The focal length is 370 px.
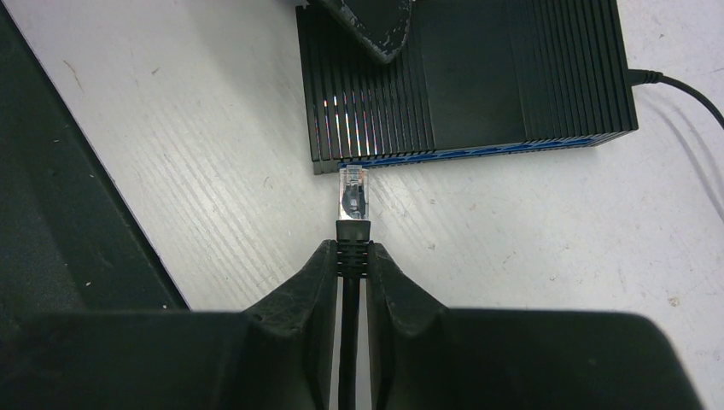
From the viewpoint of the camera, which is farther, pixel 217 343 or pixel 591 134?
pixel 591 134

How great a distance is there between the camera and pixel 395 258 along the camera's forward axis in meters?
0.17

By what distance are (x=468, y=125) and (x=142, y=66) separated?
151mm

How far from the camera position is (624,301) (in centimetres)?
17.6

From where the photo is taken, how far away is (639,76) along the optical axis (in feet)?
0.56

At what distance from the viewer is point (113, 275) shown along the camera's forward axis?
16.3 centimetres

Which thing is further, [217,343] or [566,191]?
[566,191]

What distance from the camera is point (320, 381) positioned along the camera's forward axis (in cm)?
7.7

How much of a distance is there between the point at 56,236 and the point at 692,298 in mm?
299

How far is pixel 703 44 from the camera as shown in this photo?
19.0cm

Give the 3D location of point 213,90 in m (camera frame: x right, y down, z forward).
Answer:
(-0.068, -0.053, 0.172)

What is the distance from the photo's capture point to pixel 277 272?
16.7 centimetres

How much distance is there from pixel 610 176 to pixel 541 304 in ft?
0.24

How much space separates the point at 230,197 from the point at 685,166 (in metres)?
0.22

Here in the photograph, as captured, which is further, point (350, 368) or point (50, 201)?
point (50, 201)

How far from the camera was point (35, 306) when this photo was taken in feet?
0.52

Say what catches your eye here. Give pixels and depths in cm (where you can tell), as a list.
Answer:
- switch [479, 77]: 15.3 cm
- plug [352, 192]: 14.5 cm
- thin black cord [684, 84]

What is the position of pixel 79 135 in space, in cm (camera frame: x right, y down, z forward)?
(-12.8, -3.2, 16.7)
